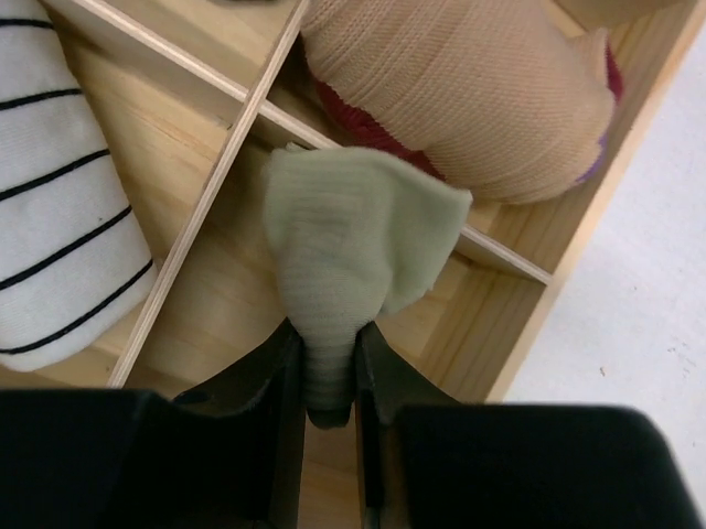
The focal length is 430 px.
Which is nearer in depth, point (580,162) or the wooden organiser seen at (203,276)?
Point (580,162)

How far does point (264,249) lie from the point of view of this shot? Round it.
16 centimetres

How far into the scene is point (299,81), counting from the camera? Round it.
15 centimetres

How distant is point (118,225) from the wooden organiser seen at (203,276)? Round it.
4 centimetres

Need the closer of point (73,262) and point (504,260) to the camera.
Point (73,262)

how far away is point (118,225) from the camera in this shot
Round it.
12 centimetres

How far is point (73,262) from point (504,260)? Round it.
12 centimetres

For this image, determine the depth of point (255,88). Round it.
11 centimetres

